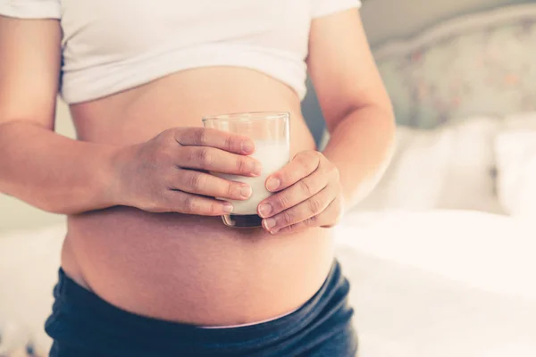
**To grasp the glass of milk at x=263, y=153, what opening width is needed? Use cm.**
8.1 centimetres

